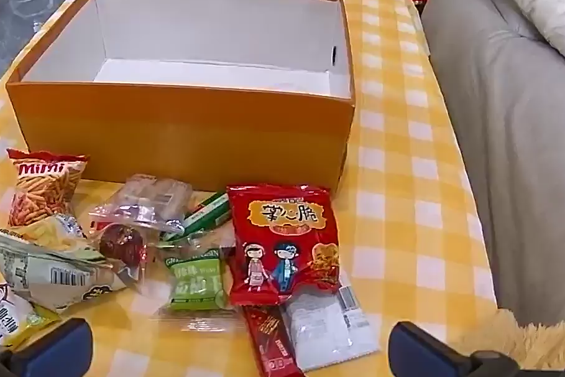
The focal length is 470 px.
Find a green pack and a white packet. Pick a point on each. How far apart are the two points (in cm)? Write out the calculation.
Green pack: at (199, 290), depth ≈ 33.2 cm
White packet: at (330, 329), depth ≈ 33.7 cm
Offset across the image ≈ 10.1 cm
Depth offset = 33.7 − 33.2 = 0.5 cm
Total distance = √(offset across the image² + depth offset²) = √(10.1² + 0.5²) = 10.1 cm
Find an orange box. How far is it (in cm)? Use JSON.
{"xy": [199, 96], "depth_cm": 34.9}
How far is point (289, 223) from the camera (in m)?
0.369
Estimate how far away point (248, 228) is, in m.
0.365
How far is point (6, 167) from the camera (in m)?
0.452
